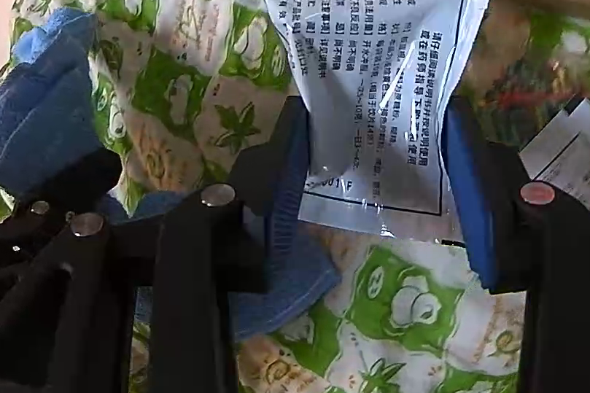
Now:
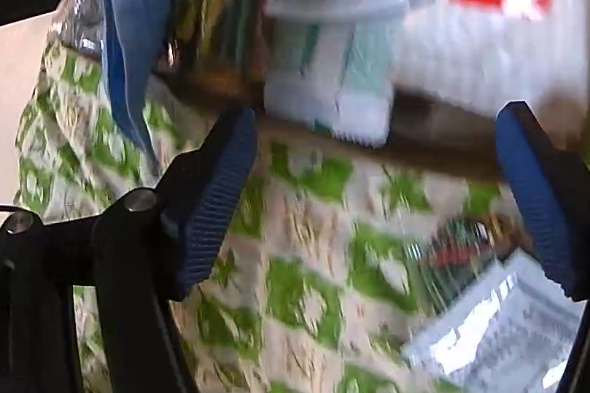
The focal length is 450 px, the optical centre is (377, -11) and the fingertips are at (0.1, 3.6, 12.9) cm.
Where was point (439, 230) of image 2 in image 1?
[502, 75]
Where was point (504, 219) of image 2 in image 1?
[566, 69]
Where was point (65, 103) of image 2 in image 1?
out of view
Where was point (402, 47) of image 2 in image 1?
out of view
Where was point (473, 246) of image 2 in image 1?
[537, 94]
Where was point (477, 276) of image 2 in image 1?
[542, 125]
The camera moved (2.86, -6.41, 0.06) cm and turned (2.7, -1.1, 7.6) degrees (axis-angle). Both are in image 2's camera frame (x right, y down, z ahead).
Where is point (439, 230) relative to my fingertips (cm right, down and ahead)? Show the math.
In image 1: (502, 75)
Lens distortion: too large to triangulate
Depth ≈ 16.3 cm
Right of the camera ≈ 2.5 cm
Down from the camera ≈ 9.8 cm
Offset = (right, down, depth) - fingertips = (2.5, 9.8, 16.3) - (0.1, 3.6, 12.9) = (2.4, 6.2, 3.4) cm
Between the fingers? no
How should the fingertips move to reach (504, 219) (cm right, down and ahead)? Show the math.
In image 1: (566, 69)
Lens distortion: too large to triangulate
Depth ≈ 15.8 cm
Right of the camera ≈ 5.1 cm
Down from the camera ≈ 9.2 cm
Offset = (right, down, depth) - fingertips = (5.1, 9.2, 15.8) - (0.1, 3.6, 12.9) = (5.0, 5.6, 2.9) cm
Between the fingers? no
